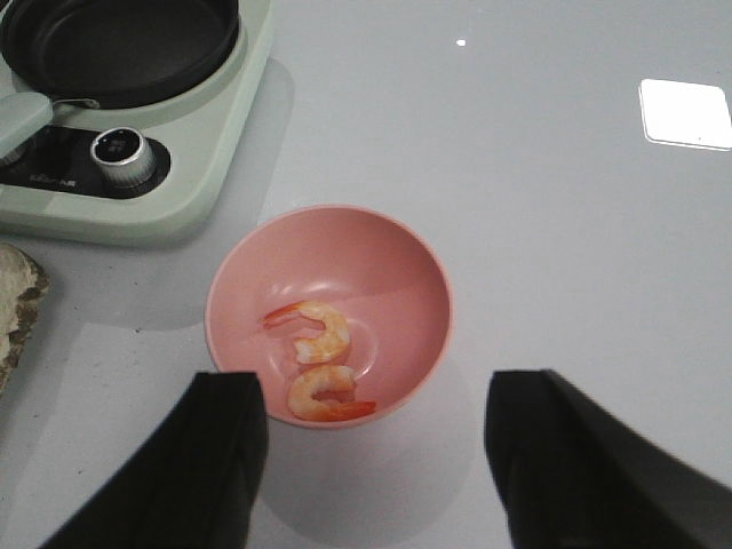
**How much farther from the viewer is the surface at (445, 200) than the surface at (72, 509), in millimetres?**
Looks like 112mm.

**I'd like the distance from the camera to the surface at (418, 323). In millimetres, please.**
Depth: 332mm.

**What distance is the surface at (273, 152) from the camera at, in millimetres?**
Close to 443mm.

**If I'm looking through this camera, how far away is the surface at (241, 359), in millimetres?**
Looks like 317mm.

